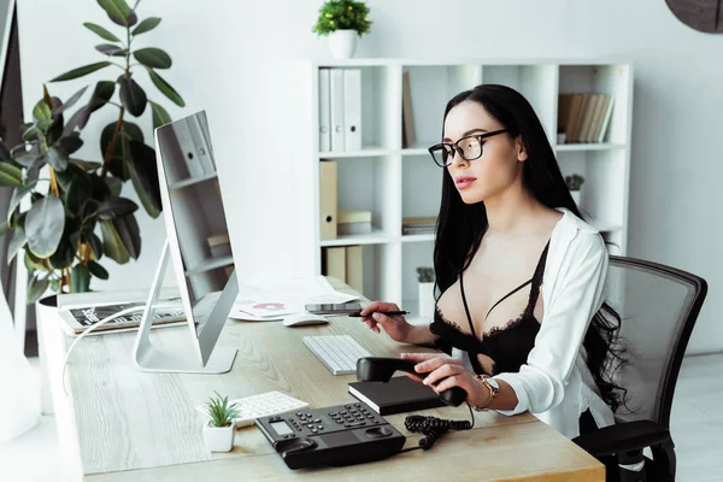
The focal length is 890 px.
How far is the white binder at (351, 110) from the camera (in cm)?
371.7
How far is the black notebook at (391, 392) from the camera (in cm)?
168.7
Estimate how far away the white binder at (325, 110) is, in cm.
369.3
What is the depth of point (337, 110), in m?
3.697
